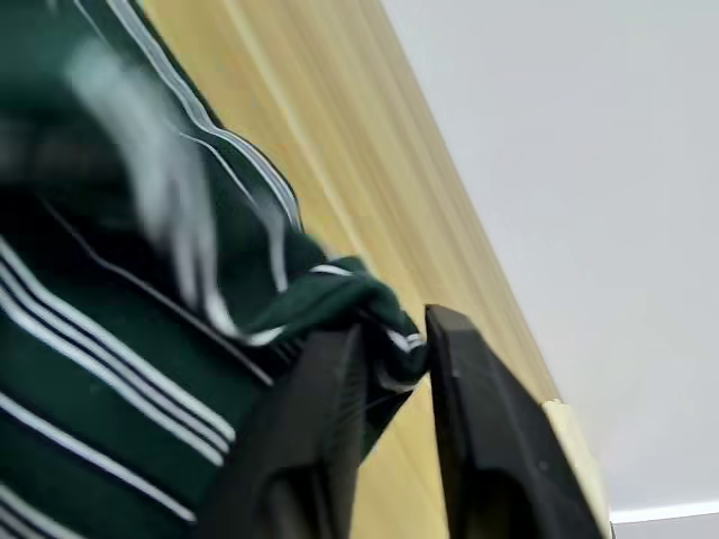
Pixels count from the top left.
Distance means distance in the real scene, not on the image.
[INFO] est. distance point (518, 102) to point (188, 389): 48.1 cm.
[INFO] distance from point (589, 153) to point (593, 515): 48.9 cm.
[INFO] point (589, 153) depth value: 42.1 cm.
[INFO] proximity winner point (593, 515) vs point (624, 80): Point (593, 515).
